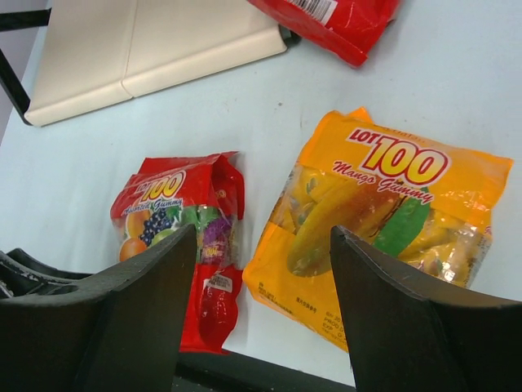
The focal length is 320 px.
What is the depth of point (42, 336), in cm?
5.0
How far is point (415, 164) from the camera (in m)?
0.200
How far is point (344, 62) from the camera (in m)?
0.315
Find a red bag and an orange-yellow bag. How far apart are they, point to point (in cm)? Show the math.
Red bag: pixel (347, 28), depth ~ 26.2 cm
Orange-yellow bag: pixel (418, 196), depth ~ 19.2 cm
Gap in the image plane ~ 14.2 cm
Depth gap = 26.2 - 19.2 = 7.0 cm
Distance = sqrt(gap in the image plane**2 + depth gap**2) = sqrt(14.2**2 + 7.0**2) = 15.8 cm
